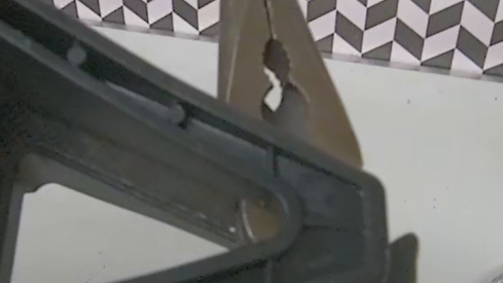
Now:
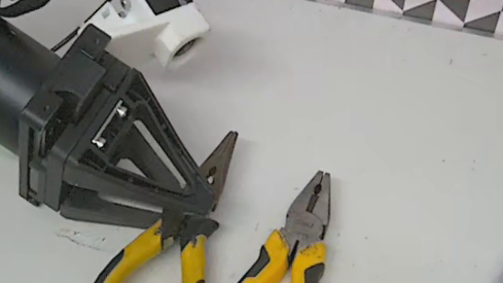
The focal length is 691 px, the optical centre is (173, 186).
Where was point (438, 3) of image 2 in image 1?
[393, 44]
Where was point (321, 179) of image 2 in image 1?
hidden
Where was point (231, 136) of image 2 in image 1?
hidden
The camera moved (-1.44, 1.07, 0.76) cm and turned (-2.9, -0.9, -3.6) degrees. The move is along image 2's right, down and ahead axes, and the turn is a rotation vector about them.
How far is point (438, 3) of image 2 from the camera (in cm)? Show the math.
In image 1: (393, 44)
Lens distortion: small, but non-square pixels can throw off triangulation
Estimated depth ≈ 54.9 cm
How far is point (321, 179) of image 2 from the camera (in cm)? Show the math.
In image 1: hidden, so can't triangulate
Estimated depth ≈ 41.6 cm
